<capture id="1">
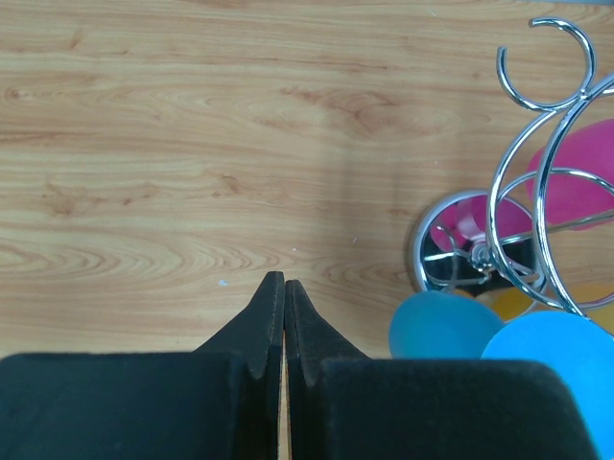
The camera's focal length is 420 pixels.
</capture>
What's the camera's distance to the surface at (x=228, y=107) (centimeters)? 45.5 cm
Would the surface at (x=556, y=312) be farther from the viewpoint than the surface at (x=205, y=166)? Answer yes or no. no
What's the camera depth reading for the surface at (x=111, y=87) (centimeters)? 45.0 cm
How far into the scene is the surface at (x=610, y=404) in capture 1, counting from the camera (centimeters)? 19.6 cm
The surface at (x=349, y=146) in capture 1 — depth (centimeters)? 45.6 cm
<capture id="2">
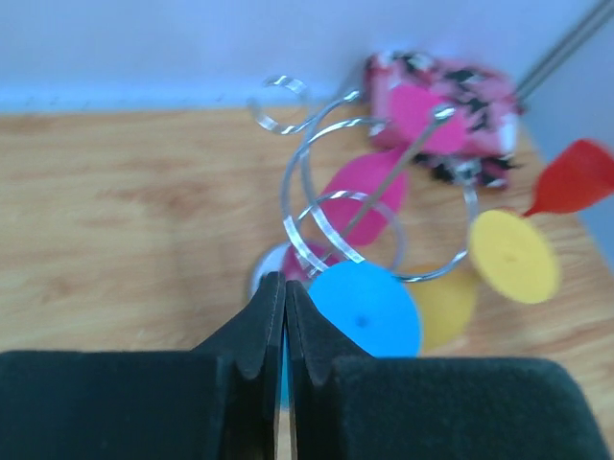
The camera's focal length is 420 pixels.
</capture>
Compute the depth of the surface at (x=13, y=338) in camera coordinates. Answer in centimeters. 38.3 cm
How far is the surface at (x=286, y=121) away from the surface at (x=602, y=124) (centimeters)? 56.7 cm
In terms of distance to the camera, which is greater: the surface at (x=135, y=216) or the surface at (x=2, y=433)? the surface at (x=135, y=216)
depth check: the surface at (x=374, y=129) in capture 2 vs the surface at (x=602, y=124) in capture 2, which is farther the surface at (x=602, y=124) in capture 2
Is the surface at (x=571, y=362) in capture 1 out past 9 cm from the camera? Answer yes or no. yes
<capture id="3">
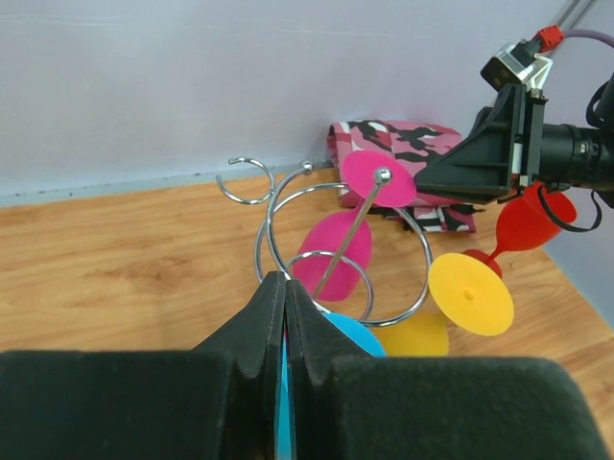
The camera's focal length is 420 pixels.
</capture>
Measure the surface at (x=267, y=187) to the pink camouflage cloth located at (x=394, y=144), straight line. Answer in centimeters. 23.2 cm
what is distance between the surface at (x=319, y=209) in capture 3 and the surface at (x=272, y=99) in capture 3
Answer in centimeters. 19.0 cm
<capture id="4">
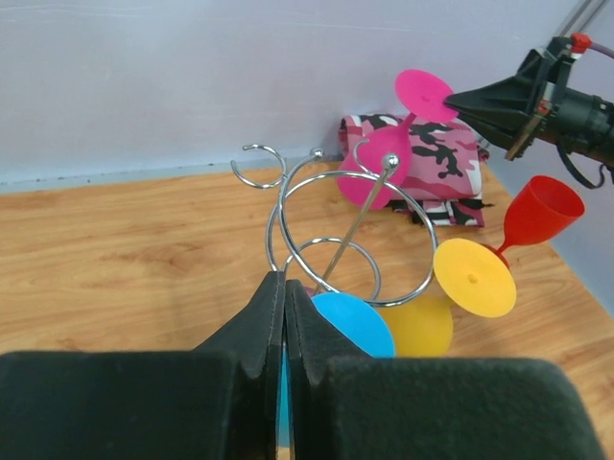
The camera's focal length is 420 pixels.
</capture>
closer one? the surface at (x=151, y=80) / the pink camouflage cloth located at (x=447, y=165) the surface at (x=151, y=80)
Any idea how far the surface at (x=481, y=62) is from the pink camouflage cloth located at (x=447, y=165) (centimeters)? 21.1 cm
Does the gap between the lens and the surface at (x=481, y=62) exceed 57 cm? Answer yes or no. yes
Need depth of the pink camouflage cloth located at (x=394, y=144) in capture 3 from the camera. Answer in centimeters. 72.1 cm
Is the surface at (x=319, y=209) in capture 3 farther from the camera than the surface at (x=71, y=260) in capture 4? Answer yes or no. yes
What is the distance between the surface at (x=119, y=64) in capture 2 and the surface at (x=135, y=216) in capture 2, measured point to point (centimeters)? 20.6 cm
